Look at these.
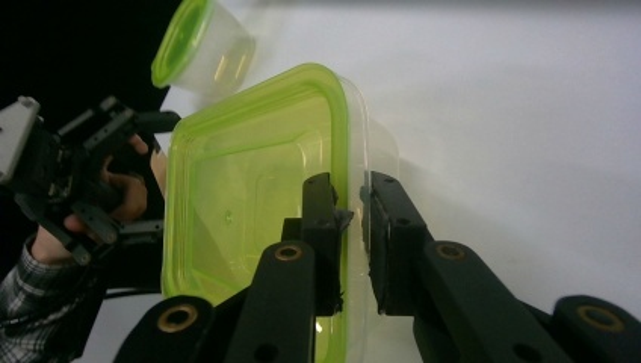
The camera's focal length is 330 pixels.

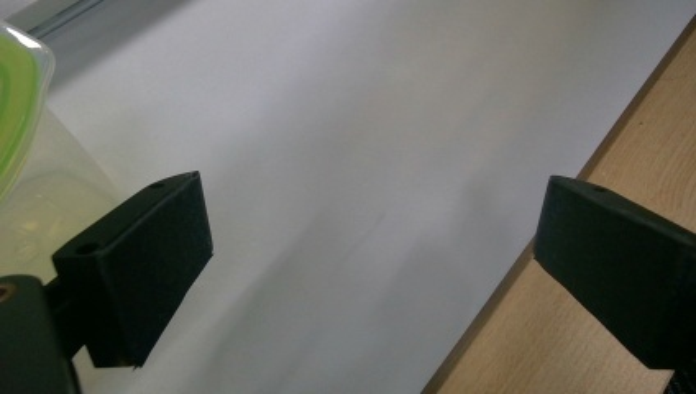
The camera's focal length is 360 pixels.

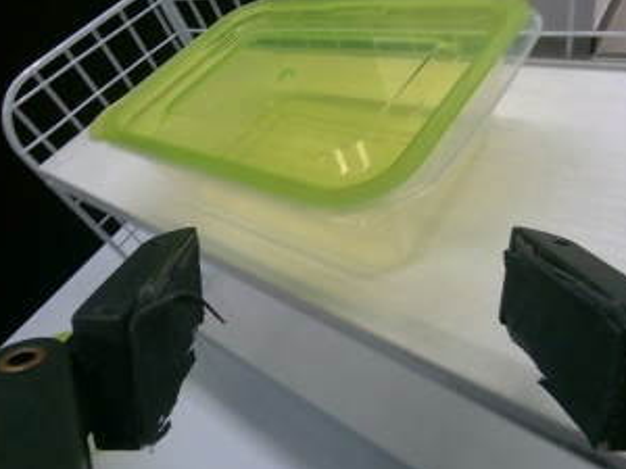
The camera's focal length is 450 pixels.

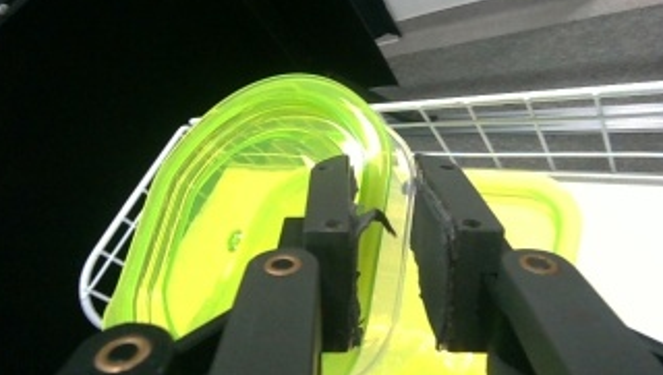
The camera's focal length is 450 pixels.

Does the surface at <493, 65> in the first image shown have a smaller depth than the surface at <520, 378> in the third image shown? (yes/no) No
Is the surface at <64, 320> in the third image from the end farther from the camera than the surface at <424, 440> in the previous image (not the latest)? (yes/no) No
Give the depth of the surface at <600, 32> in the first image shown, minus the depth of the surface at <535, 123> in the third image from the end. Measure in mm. -29 mm
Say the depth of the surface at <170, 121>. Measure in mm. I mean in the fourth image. ~1229 mm
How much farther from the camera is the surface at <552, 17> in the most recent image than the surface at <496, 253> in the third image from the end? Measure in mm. 1359 mm
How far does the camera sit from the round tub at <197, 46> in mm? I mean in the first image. ~267 mm
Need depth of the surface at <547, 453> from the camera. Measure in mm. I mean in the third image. ~262 mm
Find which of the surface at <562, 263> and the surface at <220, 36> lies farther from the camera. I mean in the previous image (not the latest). The surface at <220, 36>
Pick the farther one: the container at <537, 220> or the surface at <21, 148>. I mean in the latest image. The surface at <21, 148>
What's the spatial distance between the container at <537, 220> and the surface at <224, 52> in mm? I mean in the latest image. ~1314 mm
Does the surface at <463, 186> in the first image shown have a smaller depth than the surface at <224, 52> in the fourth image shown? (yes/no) Yes
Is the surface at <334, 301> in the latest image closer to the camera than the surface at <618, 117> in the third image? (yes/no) Yes
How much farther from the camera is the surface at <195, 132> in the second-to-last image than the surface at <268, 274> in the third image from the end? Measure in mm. 76 mm
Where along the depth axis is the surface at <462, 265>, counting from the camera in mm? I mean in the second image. ~121 mm
